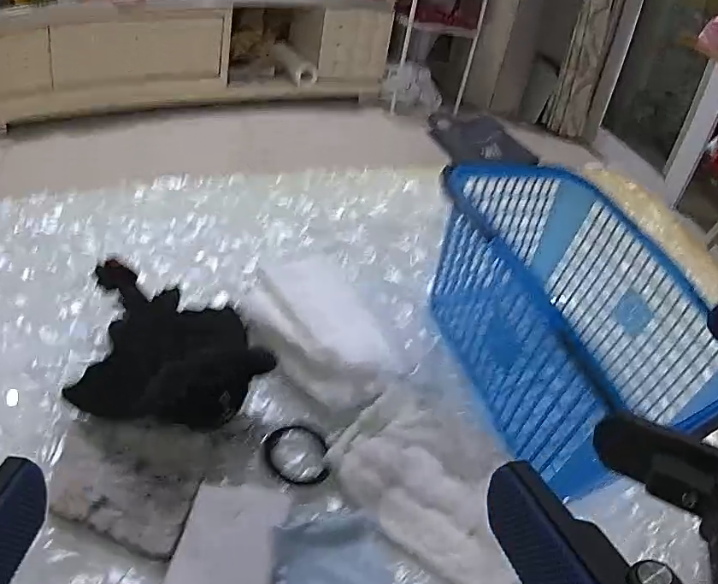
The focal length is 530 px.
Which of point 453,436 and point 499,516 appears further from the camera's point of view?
point 453,436

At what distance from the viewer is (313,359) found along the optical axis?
362 millimetres

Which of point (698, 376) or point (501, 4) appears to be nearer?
point (698, 376)

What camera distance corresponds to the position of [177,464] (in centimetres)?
30.5

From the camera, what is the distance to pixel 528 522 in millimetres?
94

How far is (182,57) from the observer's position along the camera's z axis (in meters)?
1.458

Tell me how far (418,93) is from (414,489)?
1870 mm

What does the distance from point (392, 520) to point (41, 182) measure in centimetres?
130.1

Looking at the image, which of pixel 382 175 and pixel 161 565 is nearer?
pixel 161 565

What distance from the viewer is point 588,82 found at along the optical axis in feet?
6.568

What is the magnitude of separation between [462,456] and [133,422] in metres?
0.223

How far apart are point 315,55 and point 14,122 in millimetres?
1053

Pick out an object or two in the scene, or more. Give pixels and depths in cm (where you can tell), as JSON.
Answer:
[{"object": "folded white cloth", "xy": [323, 333], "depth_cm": 37.4}, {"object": "cluttered low cabinet", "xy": [126, 50], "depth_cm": 135.1}, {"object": "empty blue slatted basket", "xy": [579, 324]}, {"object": "black ring", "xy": [297, 456]}, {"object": "grey cloth", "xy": [126, 495], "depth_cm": 28.0}]

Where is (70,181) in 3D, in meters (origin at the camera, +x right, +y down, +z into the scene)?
(-0.749, -0.301, 1.209)

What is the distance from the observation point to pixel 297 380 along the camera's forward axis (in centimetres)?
37.1

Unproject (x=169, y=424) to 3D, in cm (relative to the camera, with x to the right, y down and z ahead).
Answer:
(-11.8, 8.4, 30.8)

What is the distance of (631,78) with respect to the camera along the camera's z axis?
2007 millimetres

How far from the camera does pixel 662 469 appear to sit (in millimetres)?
126
